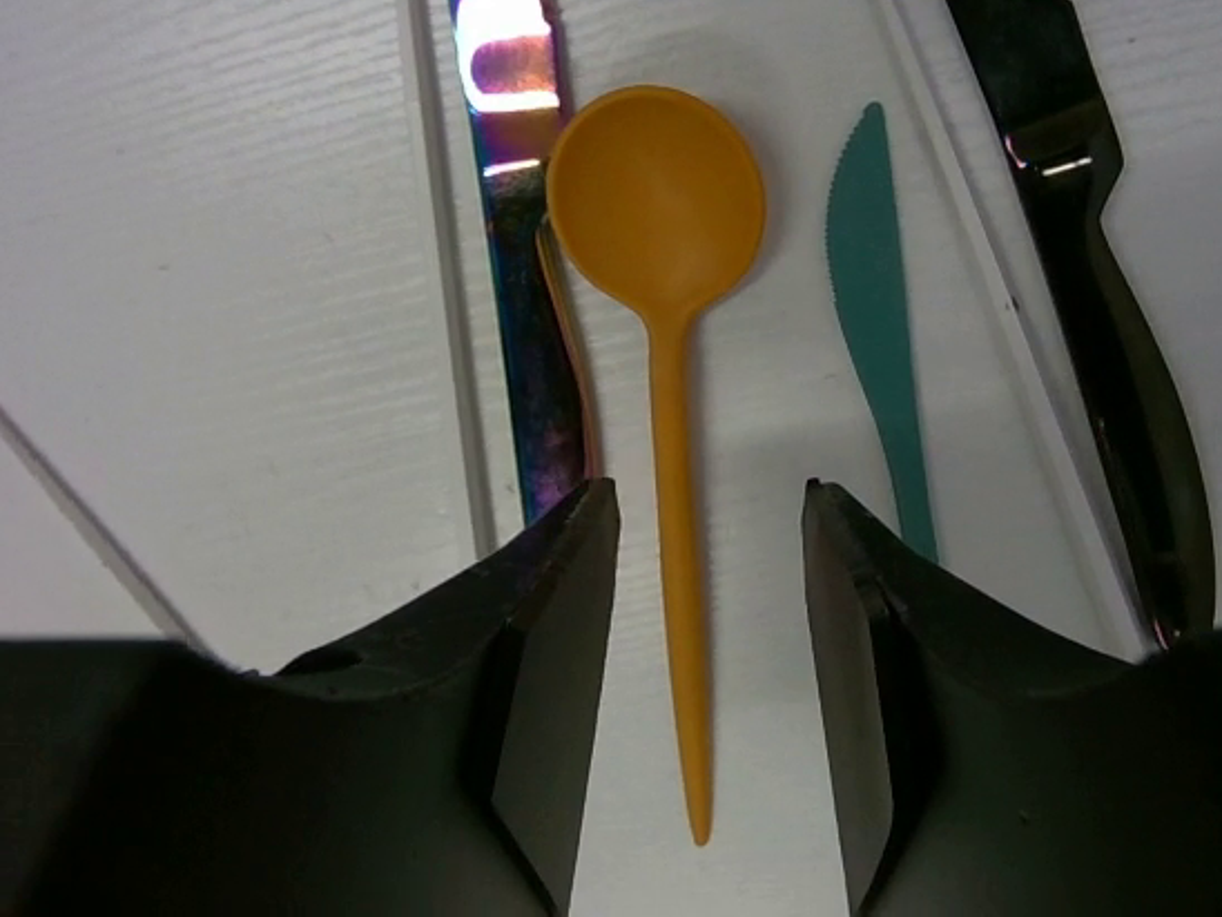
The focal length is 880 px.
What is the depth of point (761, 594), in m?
0.194
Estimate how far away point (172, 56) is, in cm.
17.8
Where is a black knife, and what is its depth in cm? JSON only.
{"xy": [1071, 159], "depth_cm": 15.8}
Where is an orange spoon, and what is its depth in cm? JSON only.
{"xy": [658, 204], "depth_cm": 16.5}
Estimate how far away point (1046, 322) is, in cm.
17.0
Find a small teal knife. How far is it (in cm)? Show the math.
Pixel: (875, 293)
Endpoints: (843, 336), (907, 329)
Span in the image = sqrt((907 - 843)**2 + (336 - 329)**2) = 64 px
Real span ~ 1.3 cm
Distance from the camera = focal length * real span / span in the image = 880 * 1.3 / 64 = 17.9 cm
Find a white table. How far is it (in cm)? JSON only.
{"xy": [201, 181], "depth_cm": 18.5}
